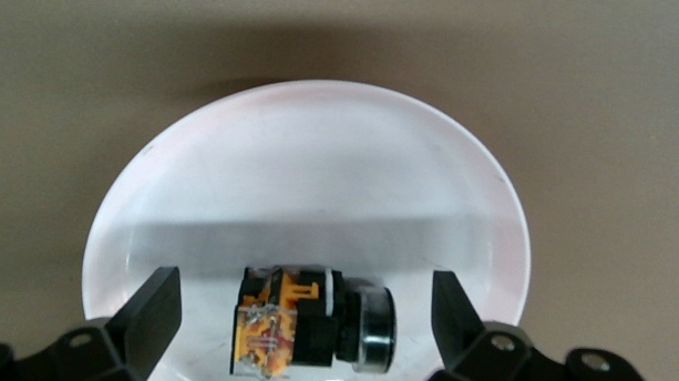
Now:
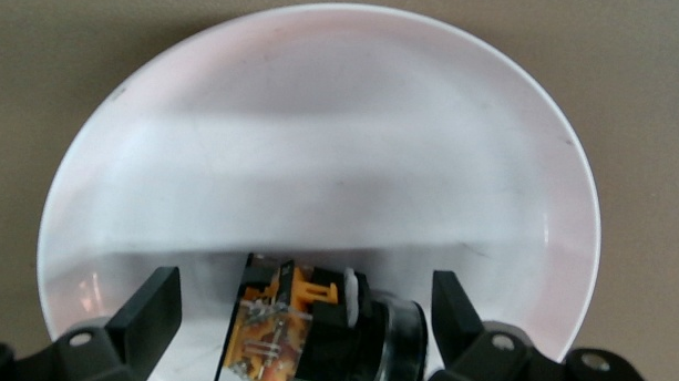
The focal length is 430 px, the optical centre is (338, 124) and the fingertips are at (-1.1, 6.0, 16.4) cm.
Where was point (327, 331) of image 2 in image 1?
[314, 322]
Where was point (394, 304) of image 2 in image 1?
[367, 291]
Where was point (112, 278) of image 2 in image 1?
[135, 275]
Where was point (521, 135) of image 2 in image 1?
[464, 169]
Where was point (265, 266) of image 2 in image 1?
[258, 276]
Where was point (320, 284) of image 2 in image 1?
[304, 284]
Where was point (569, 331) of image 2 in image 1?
[518, 305]
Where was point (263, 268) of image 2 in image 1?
[256, 278]
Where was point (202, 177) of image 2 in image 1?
[210, 207]
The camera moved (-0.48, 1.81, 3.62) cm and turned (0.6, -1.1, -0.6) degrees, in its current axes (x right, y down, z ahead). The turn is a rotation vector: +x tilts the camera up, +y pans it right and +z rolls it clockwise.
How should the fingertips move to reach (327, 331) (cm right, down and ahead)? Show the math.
In image 1: (314, 322)
Lens distortion: small
Corrected for the turn = (314, 322) rotated by (-0.6, 1.1, 0.6) degrees = (320, 327)
Shift in x = 320 - 327 = -7 px, too small to triangulate
Estimated depth ≈ 13.3 cm
Right of the camera = (x - centre x) * depth / focal length = (327 - 338) * 13.3 / 430 = -0.3 cm
Down from the camera = (y - centre y) * depth / focal length = (331 - 124) * 13.3 / 430 = 6.4 cm
From the fingertips = (right, down, depth) - fingertips = (-0.3, 6.4, 13.3) - (-1.1, 6.0, 16.4) = (0.8, 0.4, -3.1) cm
Between the fingers? maybe
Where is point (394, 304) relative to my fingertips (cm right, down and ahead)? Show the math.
In image 1: (367, 291)
Lens distortion: too large to triangulate
Estimated depth ≈ 14.7 cm
Right of the camera = (x - centre x) * depth / focal length = (394 - 338) * 14.7 / 430 = 1.9 cm
Down from the camera = (y - centre y) * depth / focal length = (304 - 124) * 14.7 / 430 = 6.2 cm
From the fingertips = (right, down, depth) - fingertips = (1.9, 6.2, 14.7) - (-1.1, 6.0, 16.4) = (3.0, 0.2, -1.7) cm
Between the fingers? maybe
